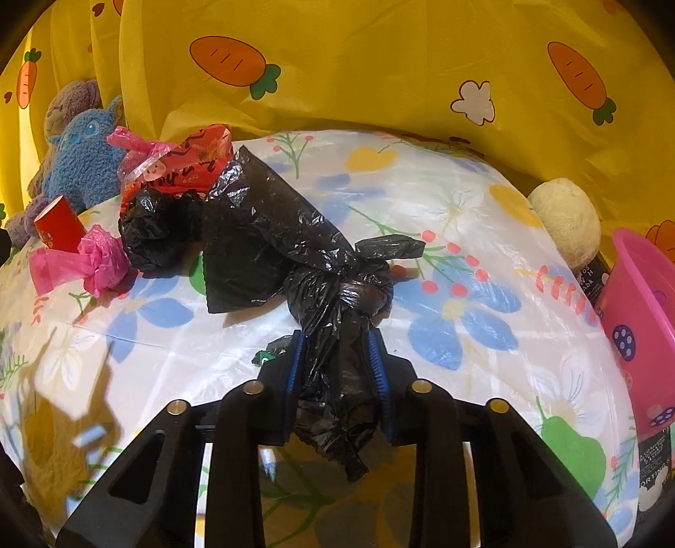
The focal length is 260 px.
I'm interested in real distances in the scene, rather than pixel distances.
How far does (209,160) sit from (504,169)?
0.398 m

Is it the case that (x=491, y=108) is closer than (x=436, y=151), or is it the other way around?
(x=491, y=108)

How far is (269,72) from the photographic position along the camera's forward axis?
0.296 meters

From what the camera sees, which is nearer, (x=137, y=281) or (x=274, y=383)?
(x=274, y=383)

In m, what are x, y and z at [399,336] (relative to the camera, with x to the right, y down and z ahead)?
(0.038, 0.036, 0.149)

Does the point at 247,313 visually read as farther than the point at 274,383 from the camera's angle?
Yes

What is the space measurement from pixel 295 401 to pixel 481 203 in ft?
0.827

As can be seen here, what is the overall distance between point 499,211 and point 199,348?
0.288 m

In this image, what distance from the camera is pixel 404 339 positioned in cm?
14.7

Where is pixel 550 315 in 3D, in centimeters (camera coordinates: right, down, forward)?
(16.7, 3.0, 15.0)

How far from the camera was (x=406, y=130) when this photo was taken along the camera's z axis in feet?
1.040

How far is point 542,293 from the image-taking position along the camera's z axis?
0.164 m

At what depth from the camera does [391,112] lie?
291 mm

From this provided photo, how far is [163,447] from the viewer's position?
0.046m

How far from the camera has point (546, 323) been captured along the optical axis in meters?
0.146

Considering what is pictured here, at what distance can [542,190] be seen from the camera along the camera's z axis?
0.271 m

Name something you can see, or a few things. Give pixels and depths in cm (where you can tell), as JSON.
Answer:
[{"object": "cream plush ball", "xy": [565, 224]}, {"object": "floral tablecloth", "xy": [485, 202], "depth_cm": 23.1}, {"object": "knotted black plastic bag", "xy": [333, 295], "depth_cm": 12.8}, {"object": "pink bin", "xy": [641, 325]}]

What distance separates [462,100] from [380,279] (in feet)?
0.842
